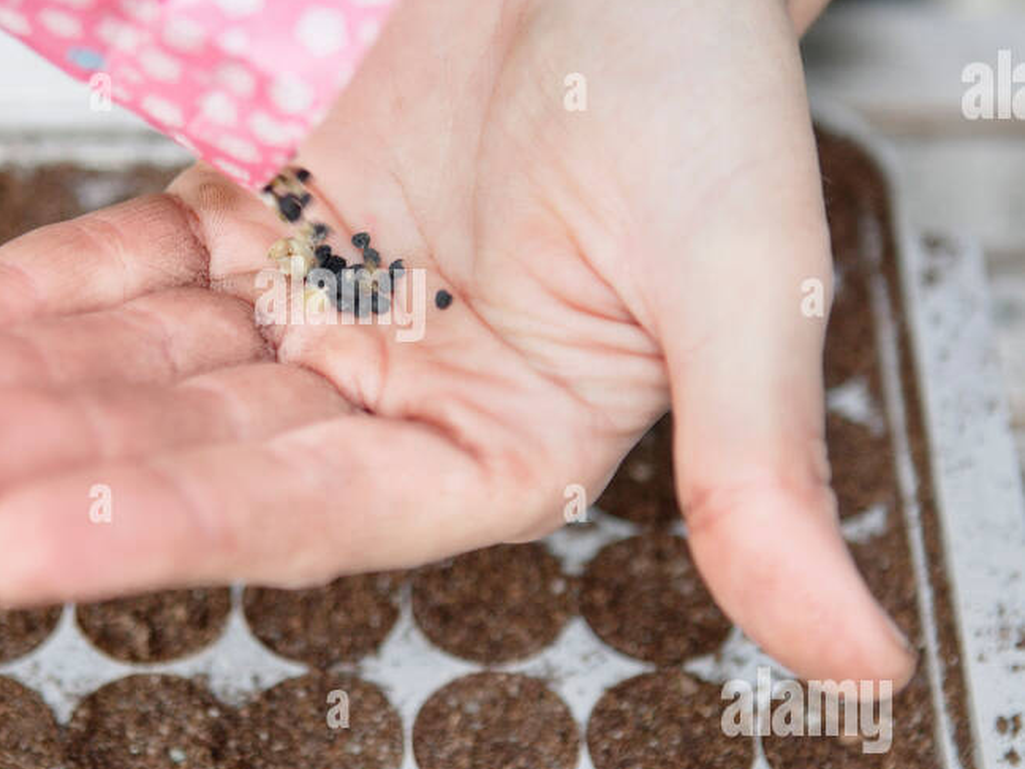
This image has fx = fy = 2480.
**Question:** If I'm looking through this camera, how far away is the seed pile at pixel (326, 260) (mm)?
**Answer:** 324 mm

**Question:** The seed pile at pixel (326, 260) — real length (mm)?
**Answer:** 28 mm

